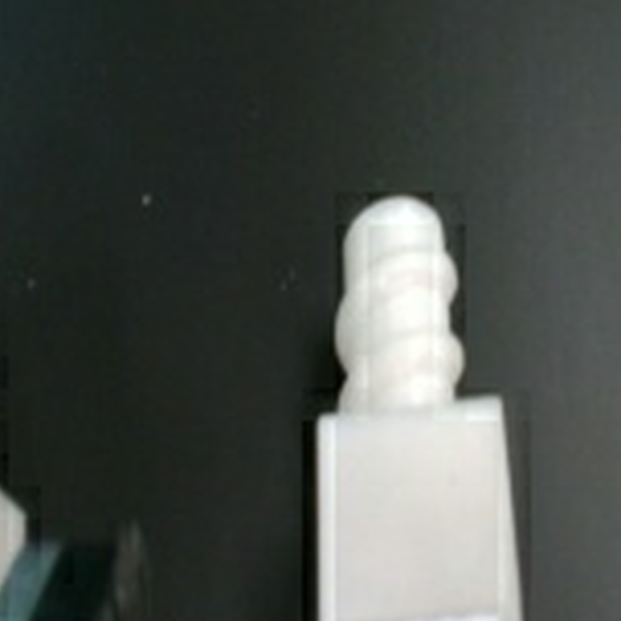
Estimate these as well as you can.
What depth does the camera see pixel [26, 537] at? 0.138m
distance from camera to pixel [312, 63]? 0.162m
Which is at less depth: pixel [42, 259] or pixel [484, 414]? pixel [484, 414]
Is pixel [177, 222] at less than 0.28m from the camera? yes
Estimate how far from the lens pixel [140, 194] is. 0.156m
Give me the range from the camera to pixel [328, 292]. 0.147m
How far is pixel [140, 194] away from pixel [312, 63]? 0.045m
